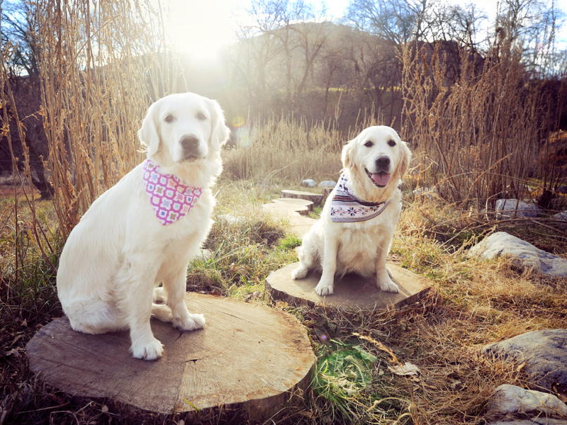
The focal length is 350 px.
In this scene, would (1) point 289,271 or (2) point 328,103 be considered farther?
(2) point 328,103

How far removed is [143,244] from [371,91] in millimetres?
19287

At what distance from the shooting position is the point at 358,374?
1.96m

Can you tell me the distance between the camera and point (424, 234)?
4163mm

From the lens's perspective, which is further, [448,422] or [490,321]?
[490,321]

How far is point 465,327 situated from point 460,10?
1736cm

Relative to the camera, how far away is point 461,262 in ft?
11.3

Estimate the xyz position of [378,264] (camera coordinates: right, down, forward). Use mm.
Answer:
(717, 396, 2662)

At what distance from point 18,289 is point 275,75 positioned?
22803 millimetres

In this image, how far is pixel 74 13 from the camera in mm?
2376

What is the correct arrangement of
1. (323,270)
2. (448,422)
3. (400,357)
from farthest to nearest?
(323,270) → (400,357) → (448,422)

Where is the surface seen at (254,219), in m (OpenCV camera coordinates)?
(-0.38, 0.09, 4.39)

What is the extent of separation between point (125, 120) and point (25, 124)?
17.5ft

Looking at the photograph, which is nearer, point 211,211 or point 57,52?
point 211,211

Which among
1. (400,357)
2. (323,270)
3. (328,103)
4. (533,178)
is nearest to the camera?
(400,357)

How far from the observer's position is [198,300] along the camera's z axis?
90.1 inches

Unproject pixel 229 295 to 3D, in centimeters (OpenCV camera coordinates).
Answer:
(-46, 70, 294)

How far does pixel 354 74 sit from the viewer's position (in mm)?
19817

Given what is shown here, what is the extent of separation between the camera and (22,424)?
1362 millimetres

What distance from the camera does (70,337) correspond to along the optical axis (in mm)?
1722

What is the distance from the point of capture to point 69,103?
273 cm

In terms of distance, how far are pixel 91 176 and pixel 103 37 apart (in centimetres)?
109

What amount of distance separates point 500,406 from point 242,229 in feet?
9.90
